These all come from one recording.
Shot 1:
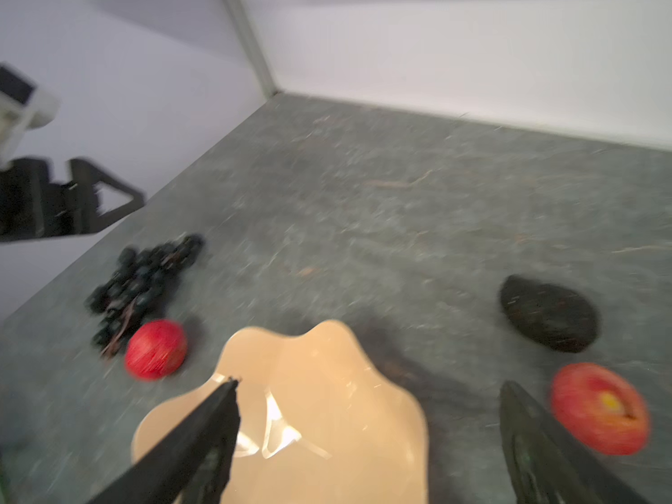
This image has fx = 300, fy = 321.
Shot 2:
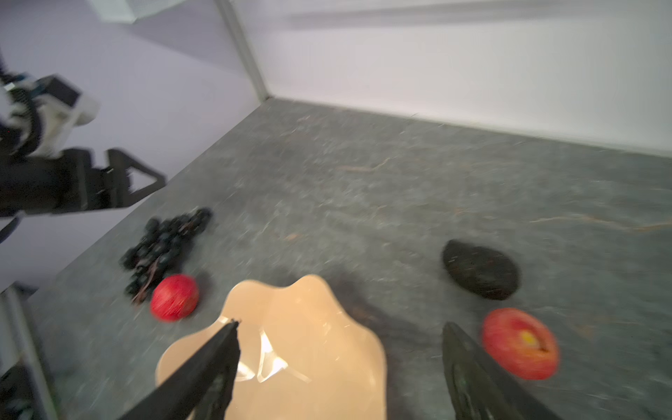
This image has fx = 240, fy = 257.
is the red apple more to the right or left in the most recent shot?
right
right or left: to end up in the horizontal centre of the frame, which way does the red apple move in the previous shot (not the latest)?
left
